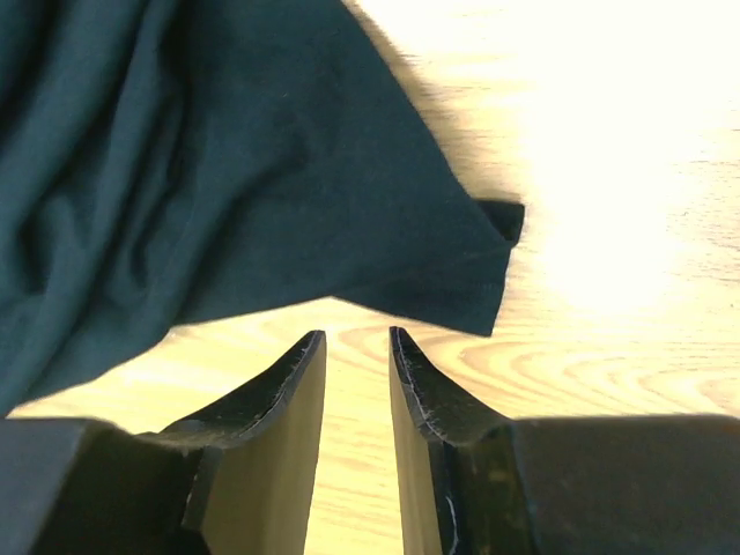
Taking depth into account, pixel (515, 19) and the black t-shirt seen at (232, 172) are 106 millimeters apart.
Along the camera's viewing axis, pixel (389, 152) is 157 millimeters out.
From where the picture was taken, the black t-shirt seen at (232, 172) is about 169 millimeters away.
